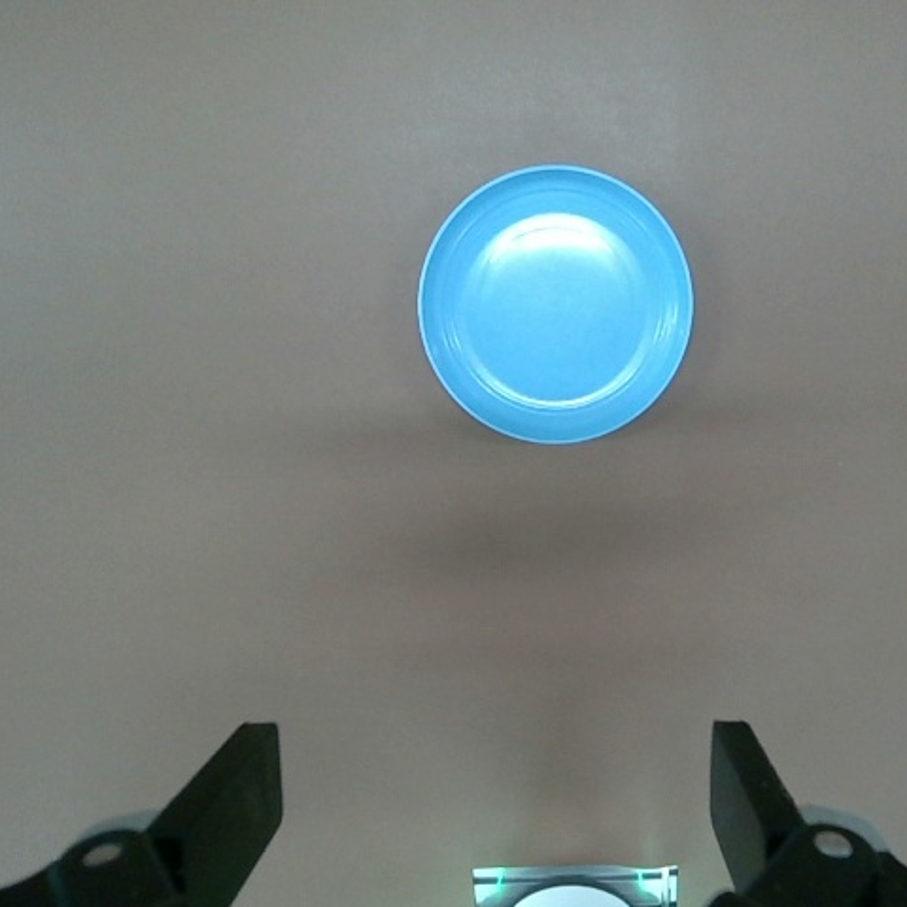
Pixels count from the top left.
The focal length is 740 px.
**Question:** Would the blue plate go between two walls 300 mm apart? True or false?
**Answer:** true

